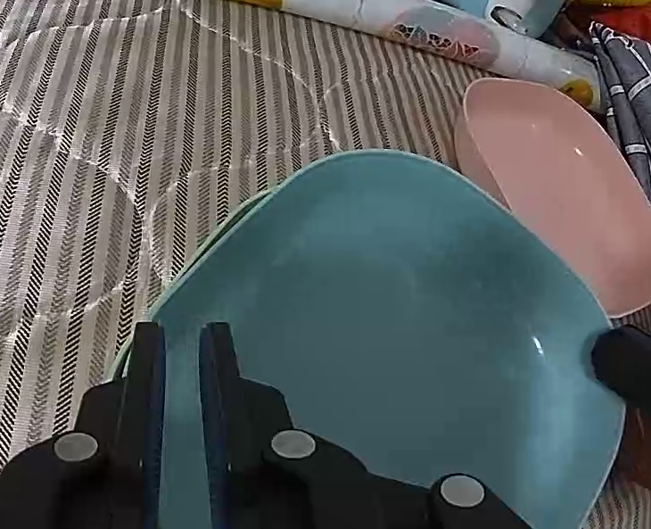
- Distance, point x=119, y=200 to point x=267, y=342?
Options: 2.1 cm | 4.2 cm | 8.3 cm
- 8.3 cm
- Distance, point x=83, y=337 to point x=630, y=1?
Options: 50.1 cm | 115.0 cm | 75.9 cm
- 50.1 cm
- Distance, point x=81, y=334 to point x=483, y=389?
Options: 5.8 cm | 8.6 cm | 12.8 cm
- 12.8 cm
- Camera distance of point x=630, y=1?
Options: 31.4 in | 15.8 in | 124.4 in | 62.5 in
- 15.8 in
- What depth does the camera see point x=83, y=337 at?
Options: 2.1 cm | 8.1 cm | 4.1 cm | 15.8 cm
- 15.8 cm
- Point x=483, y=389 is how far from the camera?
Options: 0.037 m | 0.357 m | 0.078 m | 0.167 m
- 0.167 m
